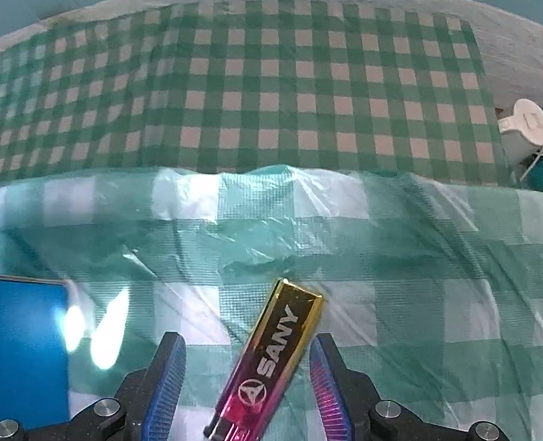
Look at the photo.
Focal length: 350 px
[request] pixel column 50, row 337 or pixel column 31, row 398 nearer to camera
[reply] Pixel column 31, row 398.
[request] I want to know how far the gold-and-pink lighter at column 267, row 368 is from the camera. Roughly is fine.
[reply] 130 mm.
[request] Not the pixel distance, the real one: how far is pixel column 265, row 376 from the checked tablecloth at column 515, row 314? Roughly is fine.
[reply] 126 mm.
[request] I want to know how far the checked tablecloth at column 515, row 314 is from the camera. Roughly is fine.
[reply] 137 mm.
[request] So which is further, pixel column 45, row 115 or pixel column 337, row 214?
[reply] Pixel column 45, row 115.
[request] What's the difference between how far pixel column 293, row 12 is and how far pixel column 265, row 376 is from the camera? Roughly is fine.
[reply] 425 mm.
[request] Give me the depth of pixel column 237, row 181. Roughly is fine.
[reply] 157 mm.
